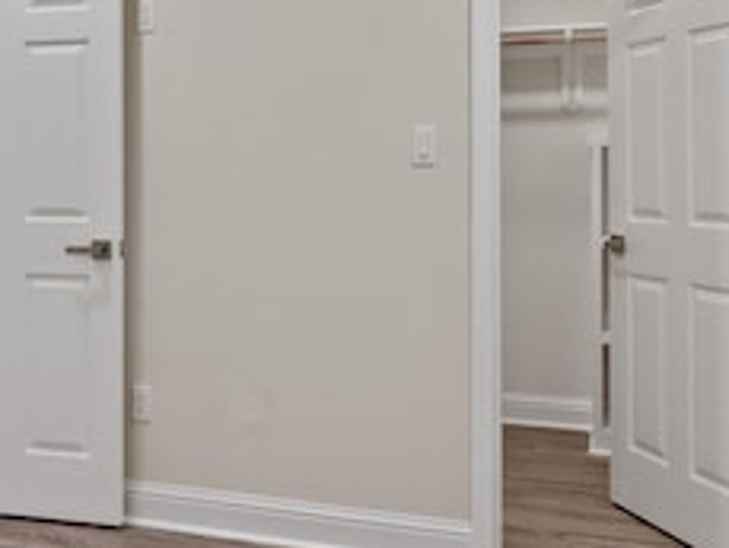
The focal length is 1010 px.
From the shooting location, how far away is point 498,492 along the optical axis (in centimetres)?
312

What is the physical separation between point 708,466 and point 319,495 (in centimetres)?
119

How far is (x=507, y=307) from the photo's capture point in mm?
5016

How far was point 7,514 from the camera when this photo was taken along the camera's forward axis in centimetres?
341

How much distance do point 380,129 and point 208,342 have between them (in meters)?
0.90

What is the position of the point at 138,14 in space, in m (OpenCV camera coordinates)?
(-0.77, -0.88, 3.30)

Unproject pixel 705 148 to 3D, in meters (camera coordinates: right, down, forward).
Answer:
(1.01, -0.39, 3.17)

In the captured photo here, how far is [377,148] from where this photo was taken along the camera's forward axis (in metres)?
3.13

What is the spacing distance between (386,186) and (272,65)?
542 mm

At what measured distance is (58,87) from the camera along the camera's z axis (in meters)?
3.26

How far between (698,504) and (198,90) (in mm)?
2042

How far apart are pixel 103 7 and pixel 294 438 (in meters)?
1.53

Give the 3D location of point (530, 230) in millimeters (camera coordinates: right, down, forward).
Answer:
(777, -219, 4986)

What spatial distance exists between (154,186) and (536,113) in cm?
227

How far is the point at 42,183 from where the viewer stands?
3.30 metres

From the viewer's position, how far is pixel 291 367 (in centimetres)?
325

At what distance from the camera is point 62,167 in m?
3.28

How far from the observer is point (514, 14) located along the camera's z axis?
4863 mm
